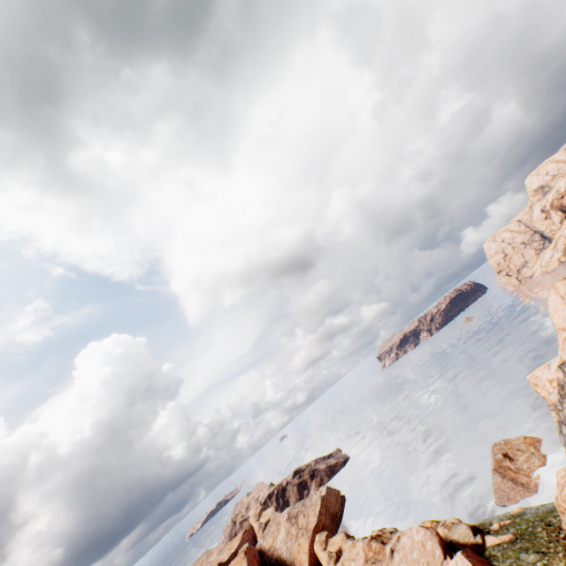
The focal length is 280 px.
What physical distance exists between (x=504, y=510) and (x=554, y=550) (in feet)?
48.1

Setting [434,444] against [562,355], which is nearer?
[562,355]

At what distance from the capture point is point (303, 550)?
204 feet

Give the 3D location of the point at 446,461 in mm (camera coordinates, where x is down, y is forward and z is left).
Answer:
(38962, 61875, -35675)

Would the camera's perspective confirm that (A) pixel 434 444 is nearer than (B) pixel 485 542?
No

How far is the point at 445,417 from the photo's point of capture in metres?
79.9

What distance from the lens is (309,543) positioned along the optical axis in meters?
62.2

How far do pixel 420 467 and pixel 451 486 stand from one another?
1449 cm

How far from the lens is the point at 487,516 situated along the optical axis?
42.3 meters

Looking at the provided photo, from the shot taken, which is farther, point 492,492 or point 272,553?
point 272,553

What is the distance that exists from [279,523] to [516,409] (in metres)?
67.4

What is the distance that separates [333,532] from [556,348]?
7006cm

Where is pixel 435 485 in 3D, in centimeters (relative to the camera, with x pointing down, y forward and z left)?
(4104, 5747, -3098)

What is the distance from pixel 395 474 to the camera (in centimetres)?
7275

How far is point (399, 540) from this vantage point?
124 ft

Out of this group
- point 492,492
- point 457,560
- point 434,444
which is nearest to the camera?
point 457,560

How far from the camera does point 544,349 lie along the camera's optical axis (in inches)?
2859

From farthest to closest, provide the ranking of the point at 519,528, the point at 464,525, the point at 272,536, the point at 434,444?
the point at 272,536
the point at 434,444
the point at 464,525
the point at 519,528

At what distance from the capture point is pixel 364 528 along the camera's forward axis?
62219 mm

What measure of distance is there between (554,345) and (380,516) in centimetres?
5935

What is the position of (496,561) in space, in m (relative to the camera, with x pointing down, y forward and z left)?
(31.30, 31.84, -24.03)

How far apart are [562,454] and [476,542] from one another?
19670 millimetres

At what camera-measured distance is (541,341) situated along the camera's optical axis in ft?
254
